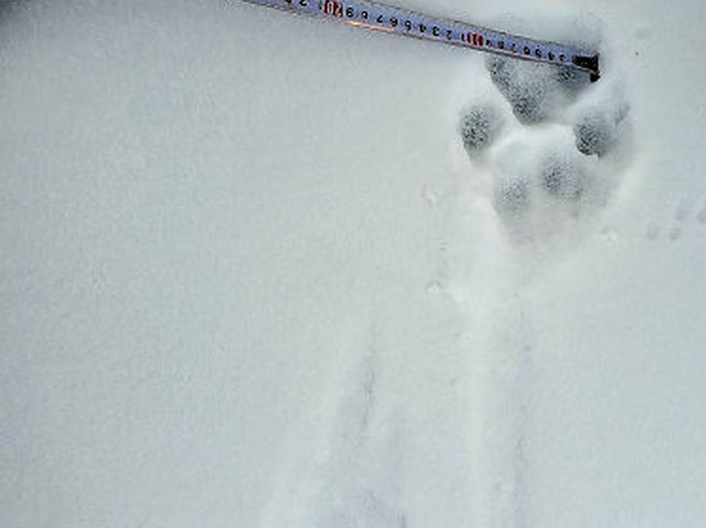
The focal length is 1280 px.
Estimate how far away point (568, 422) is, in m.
0.88
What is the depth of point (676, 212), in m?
0.91
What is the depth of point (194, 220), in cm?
87.0
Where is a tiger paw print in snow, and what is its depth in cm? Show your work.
Location: (544, 140)
Endpoints: (517, 239), (578, 27)
Size in the image = √((578 − 517)² + (239 − 27)²) = 221 px
Actual size ≈ 15.5 cm
Distance = focal length × actual size / size in the image = 1280 × 15.5 / 221 = 89.8 cm
